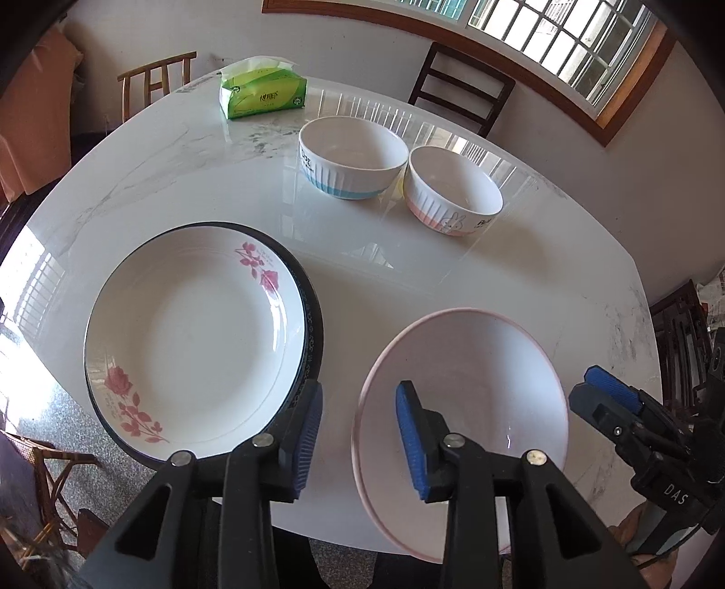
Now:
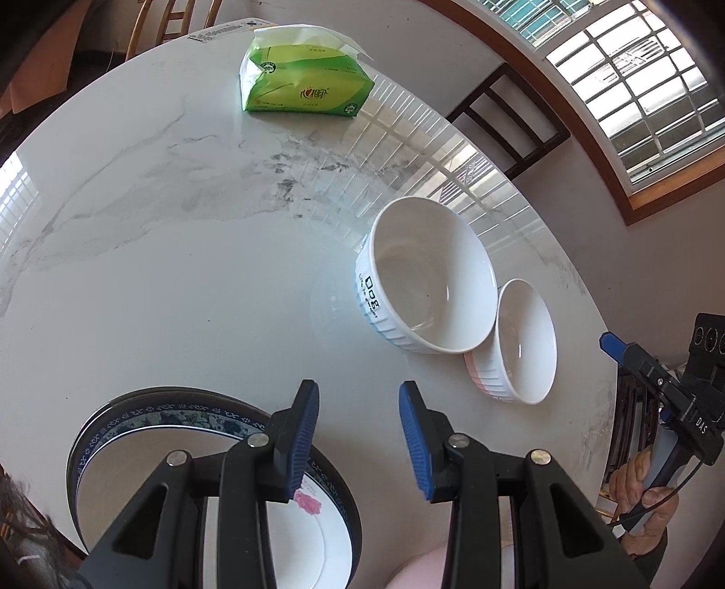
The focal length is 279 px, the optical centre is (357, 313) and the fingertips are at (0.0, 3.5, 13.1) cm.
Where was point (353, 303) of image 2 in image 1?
[308, 183]
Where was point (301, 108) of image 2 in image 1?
[264, 109]
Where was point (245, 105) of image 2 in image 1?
[227, 115]
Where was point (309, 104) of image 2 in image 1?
[268, 105]
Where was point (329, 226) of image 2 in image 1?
[292, 157]
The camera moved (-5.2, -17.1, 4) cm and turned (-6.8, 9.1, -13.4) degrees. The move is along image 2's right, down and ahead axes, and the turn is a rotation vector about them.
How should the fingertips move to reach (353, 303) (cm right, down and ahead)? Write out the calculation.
Match in image 1: (308, 183)
Lens distortion: too large to triangulate
Estimated depth ≈ 20.9 cm
Right of the camera = (x - centre x) · depth / focal length = (353 - 357) · 20.9 / 279 = -0.3 cm
Down from the camera = (y - centre y) · depth / focal length = (303 - 313) · 20.9 / 279 = -0.7 cm
Offset = (right, down, depth) - fingertips = (-0.3, -0.7, 20.9) - (0.0, 3.5, 13.1) = (-0.3, -4.2, 7.8) cm
Between the fingers? no
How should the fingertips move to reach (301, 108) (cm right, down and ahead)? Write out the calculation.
Match in image 1: (264, 109)
Lens distortion: too large to triangulate
Estimated depth ≈ 22.5 cm
Right of the camera ≈ -5.8 cm
Down from the camera ≈ -21.1 cm
Offset = (right, down, depth) - fingertips = (-5.8, -21.1, 22.5) - (0.0, 3.5, 13.1) = (-5.8, -24.6, 9.4) cm
Between the fingers? no
